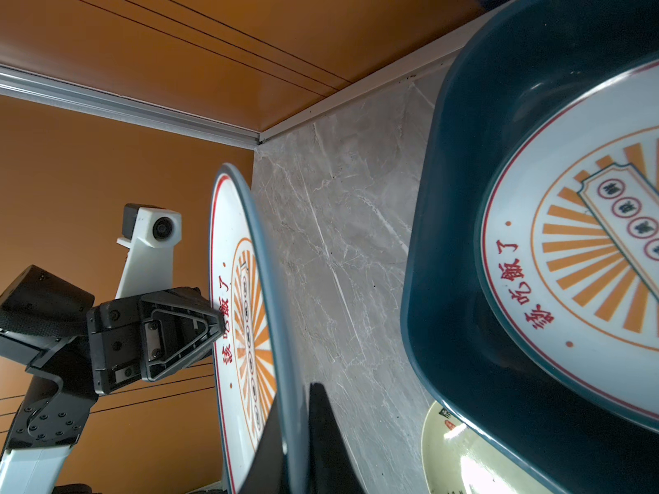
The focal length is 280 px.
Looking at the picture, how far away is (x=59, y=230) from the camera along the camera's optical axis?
0.554 meters

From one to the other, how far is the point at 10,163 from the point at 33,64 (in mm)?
196

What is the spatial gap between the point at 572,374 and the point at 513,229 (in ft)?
0.295

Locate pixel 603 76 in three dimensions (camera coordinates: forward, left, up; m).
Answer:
(0.194, -0.172, 0.102)

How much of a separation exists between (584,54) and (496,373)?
214 mm

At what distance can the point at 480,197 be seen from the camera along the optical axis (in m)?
0.246

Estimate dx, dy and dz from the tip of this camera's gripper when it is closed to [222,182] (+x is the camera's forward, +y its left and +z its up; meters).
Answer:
(0.045, 0.045, 0.080)

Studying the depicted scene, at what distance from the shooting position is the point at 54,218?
1.791 ft

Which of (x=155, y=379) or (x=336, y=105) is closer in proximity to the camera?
(x=155, y=379)

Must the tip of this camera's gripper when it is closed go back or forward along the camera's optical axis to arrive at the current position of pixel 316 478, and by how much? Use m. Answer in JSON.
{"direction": "back", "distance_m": 0.034}

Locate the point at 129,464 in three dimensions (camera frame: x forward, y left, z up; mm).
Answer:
(707, 541, -549)

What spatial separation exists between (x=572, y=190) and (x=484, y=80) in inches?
3.60

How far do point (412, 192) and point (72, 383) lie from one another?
1.280 ft

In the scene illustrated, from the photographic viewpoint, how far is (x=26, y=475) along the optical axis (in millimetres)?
250

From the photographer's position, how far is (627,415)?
167mm

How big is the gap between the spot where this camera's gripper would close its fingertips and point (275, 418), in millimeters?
21

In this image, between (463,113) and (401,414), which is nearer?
(463,113)

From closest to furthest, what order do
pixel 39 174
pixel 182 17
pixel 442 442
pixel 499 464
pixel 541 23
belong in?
pixel 541 23, pixel 499 464, pixel 442 442, pixel 182 17, pixel 39 174

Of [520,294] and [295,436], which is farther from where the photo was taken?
[520,294]

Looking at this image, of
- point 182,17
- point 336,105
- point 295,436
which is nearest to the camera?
point 295,436

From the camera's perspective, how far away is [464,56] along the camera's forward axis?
0.198m

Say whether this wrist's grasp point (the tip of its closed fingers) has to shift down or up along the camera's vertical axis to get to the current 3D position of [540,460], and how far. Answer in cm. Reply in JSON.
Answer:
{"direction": "down", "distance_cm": 6.0}

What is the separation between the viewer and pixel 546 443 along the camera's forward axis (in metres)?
0.179

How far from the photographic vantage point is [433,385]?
21.2 cm

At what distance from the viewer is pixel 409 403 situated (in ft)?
1.038

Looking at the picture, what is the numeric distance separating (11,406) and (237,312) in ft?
2.621

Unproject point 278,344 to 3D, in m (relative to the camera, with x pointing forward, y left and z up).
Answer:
(0.070, 0.013, -0.023)
